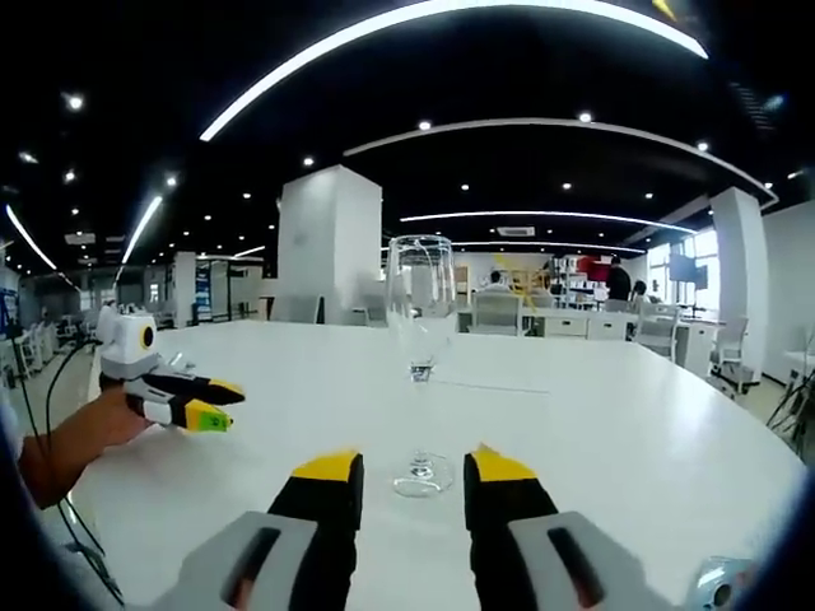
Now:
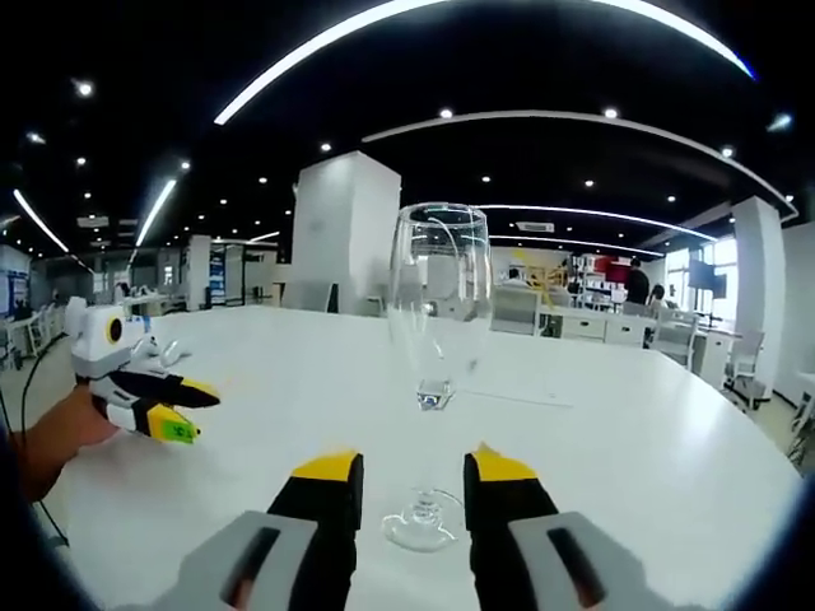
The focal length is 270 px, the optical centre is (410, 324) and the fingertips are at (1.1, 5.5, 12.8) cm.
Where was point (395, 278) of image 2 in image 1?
[389, 287]
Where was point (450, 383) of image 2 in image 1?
[433, 360]
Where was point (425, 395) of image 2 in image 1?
[414, 368]
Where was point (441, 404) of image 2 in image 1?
[425, 375]
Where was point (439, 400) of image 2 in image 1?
[424, 371]
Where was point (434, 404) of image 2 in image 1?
[420, 375]
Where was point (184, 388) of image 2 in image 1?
[212, 387]
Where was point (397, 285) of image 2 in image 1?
[391, 294]
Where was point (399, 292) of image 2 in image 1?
[392, 299]
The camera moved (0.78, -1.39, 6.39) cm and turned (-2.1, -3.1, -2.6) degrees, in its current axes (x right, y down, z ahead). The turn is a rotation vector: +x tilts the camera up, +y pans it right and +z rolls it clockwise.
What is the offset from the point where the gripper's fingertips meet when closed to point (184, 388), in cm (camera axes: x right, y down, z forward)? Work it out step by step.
Match in image 1: (212, 387)
Lens distortion: too large to triangulate
Depth ≈ 20.9 cm
Right of the camera ≈ -24.5 cm
Down from the camera ≈ 6.9 cm
From the fingertips = (right, down, depth) - fingertips = (-24.5, 6.9, 20.9) - (1.1, 5.5, 12.8) = (-25.6, 1.4, 8.1) cm
If I closed now, would that point be between the fingertips? no
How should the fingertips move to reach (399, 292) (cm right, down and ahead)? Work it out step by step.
Match in image 1: (392, 299)
Lens distortion: small
With the camera's turn undone = (392, 299) rotated by (2.1, 3.1, 2.6) degrees = (408, 289)
Shift in x = 408 - 399 = 9 px, too small to triangulate
Depth ≈ 13.4 cm
Right of the camera = (x - centre x) × depth / focal length = (399 - 410) × 13.4 / 270 = -0.5 cm
Down from the camera = (y - centre y) × depth / focal length = (292 - 324) × 13.4 / 270 = -1.6 cm
From the fingertips = (right, down, depth) - fingertips = (-0.5, -1.6, 13.4) - (1.1, 5.5, 12.8) = (-1.6, -7.1, 0.6) cm
If I closed now, would that point be between the fingertips? no
